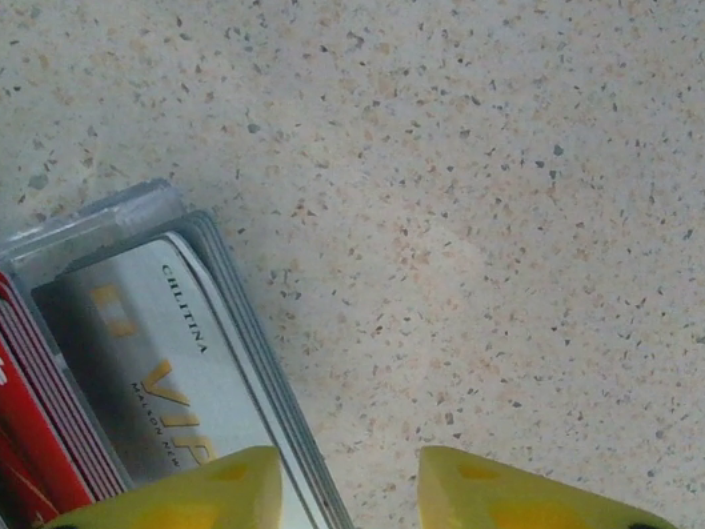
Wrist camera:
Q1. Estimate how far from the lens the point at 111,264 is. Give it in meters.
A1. 0.099 meters or so.

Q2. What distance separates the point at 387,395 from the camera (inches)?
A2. It's roughly 7.2 inches from the lens.

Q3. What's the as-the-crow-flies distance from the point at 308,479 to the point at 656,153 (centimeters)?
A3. It's about 18.7 centimeters.

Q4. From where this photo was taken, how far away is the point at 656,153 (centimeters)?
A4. 20.6 centimeters from the camera.

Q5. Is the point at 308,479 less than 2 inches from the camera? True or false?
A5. False.

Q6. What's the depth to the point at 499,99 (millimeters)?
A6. Maybe 184 millimeters.

